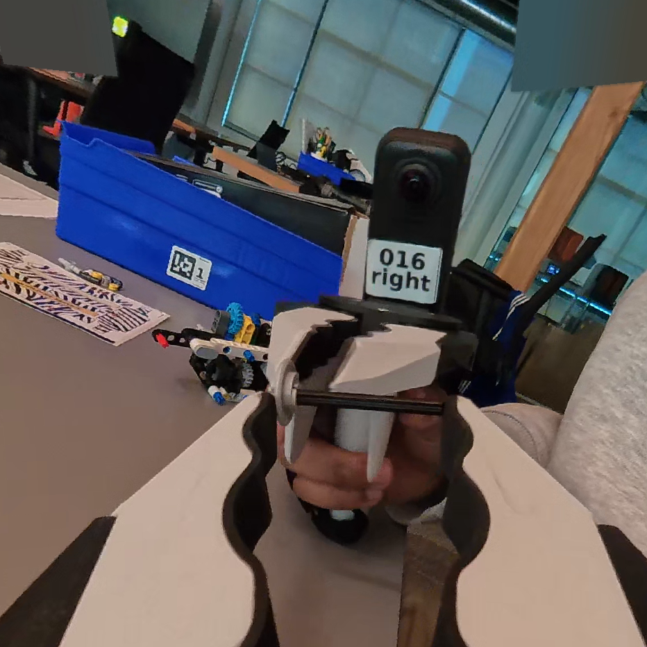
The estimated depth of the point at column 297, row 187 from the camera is 181.4 cm.
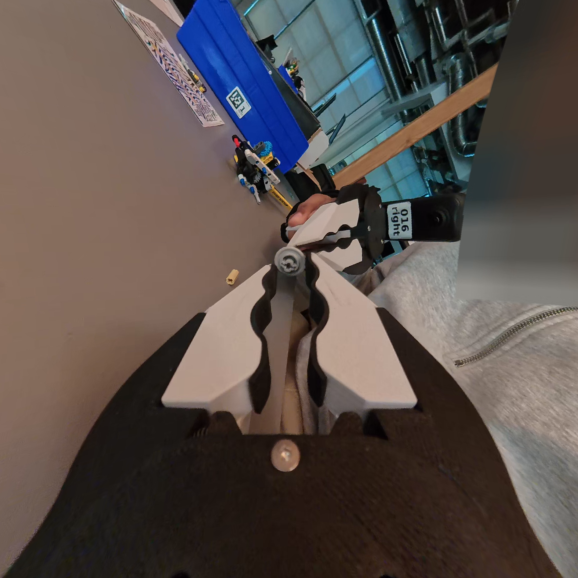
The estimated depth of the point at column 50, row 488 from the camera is 7.7 cm.
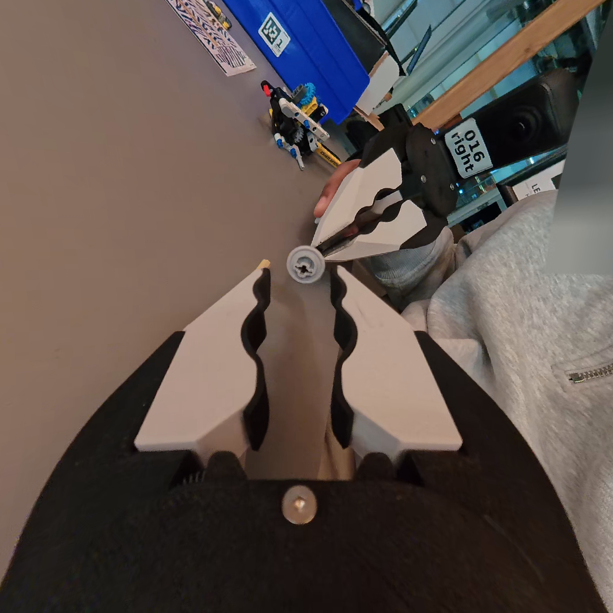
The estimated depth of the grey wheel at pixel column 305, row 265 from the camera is 14.6 cm.
